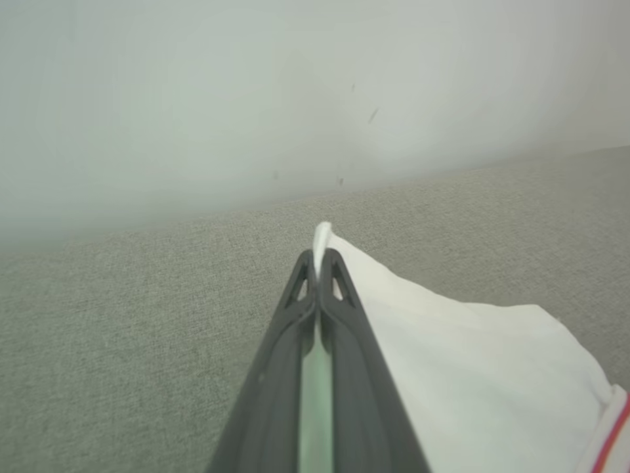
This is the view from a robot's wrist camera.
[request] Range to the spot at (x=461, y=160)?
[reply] around 49.0 centimeters
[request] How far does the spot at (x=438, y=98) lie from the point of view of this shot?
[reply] around 40.5 centimeters
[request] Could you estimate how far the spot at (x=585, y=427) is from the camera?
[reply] around 15.5 centimeters
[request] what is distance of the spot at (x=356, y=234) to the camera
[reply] around 24.6 centimeters
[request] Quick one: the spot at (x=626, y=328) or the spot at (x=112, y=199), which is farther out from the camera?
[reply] the spot at (x=112, y=199)
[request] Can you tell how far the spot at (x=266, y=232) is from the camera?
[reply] around 24.2 centimeters
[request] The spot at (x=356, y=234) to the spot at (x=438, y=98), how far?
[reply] around 26.6 centimeters
